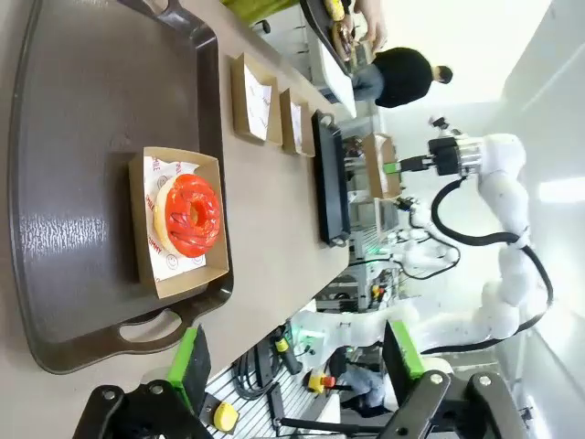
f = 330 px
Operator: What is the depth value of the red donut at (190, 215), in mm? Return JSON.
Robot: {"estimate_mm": 340}
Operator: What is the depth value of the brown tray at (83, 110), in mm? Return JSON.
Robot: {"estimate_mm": 254}
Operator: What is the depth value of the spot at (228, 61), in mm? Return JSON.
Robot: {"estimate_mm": 508}
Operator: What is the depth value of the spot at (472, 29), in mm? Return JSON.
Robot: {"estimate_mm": 3227}
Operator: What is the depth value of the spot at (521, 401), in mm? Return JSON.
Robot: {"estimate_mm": 2912}
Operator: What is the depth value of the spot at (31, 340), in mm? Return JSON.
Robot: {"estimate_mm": 178}
